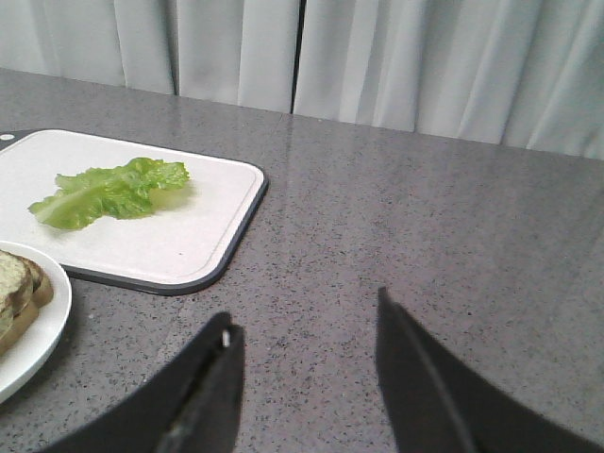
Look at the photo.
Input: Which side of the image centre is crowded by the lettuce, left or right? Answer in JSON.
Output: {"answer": "left"}
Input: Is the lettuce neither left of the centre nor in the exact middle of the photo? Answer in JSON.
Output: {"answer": "no"}
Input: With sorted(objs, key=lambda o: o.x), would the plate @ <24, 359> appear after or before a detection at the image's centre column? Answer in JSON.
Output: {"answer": "before"}
